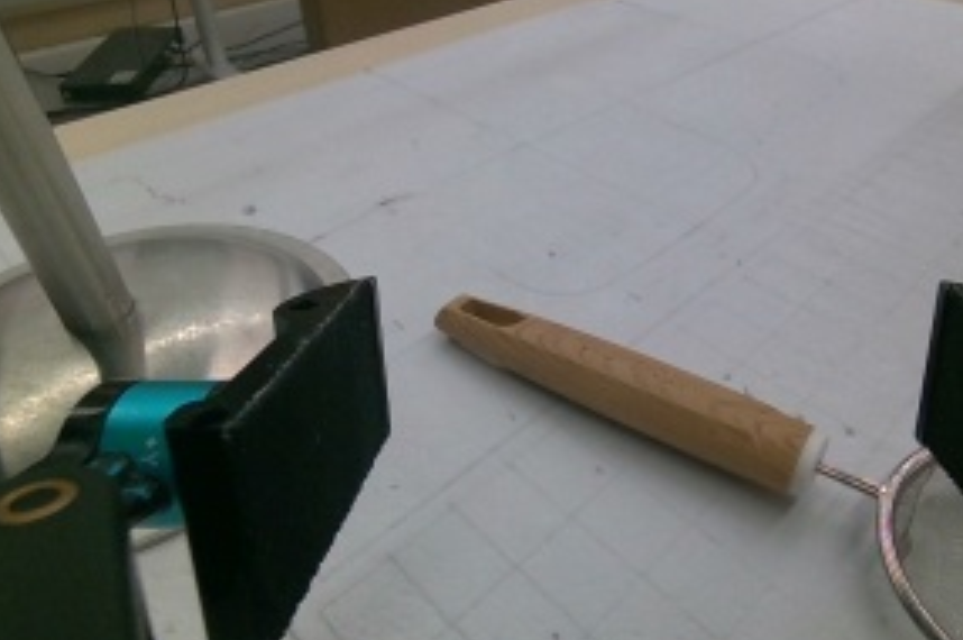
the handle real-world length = 12.1 centimeters
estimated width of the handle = 2.1 centimeters
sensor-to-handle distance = 20.1 centimeters
